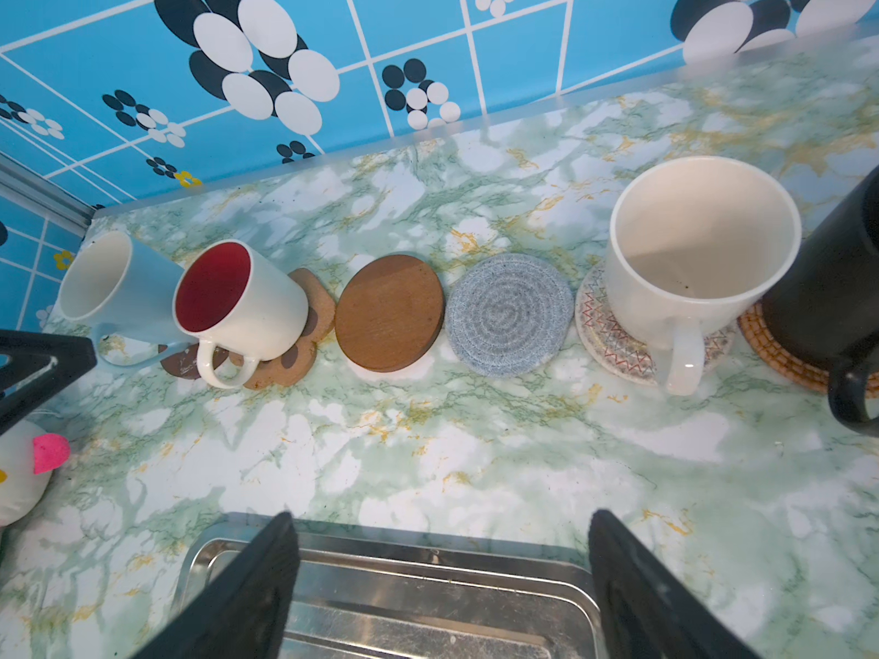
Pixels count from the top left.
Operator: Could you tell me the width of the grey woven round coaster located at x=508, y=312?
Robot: 10.6 cm
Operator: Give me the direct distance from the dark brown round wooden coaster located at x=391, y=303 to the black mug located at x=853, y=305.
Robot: 30.0 cm
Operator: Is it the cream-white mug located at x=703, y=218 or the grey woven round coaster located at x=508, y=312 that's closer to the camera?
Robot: the cream-white mug
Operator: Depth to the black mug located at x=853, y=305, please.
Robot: 18.8 cm
